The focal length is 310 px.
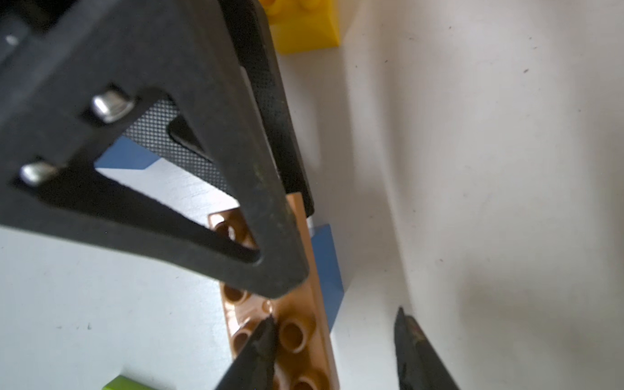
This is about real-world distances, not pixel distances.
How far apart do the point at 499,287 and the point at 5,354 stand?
25.7 cm

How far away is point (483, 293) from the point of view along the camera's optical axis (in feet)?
0.440

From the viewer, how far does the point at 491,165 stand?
0.427 feet

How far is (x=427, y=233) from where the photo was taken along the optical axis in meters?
0.137

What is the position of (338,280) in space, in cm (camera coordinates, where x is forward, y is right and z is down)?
(14.0, 1.2, 3.5)

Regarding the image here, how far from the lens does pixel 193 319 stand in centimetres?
16.1

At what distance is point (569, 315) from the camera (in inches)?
5.05

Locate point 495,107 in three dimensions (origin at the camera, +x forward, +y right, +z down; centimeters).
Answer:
(12.8, 8.1, -3.6)

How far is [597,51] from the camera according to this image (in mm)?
119

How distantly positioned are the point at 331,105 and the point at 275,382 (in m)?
0.104

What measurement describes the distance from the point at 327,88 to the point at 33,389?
216mm

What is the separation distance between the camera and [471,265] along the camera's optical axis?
0.441 feet

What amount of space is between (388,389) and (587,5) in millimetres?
180

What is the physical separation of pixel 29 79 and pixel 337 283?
116 mm

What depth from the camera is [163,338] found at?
0.542 ft

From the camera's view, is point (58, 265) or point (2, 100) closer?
point (2, 100)

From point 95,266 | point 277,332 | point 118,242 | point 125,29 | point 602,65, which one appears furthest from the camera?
point 95,266

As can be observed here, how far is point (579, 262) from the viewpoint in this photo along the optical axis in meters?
0.126

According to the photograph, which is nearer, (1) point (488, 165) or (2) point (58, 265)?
(1) point (488, 165)

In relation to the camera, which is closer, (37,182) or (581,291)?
(37,182)

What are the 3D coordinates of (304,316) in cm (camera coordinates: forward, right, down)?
(9.7, -0.2, 3.4)

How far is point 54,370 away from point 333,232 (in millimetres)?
166

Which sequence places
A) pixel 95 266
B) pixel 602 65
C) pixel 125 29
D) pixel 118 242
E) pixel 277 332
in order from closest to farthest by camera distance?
pixel 125 29
pixel 118 242
pixel 277 332
pixel 602 65
pixel 95 266
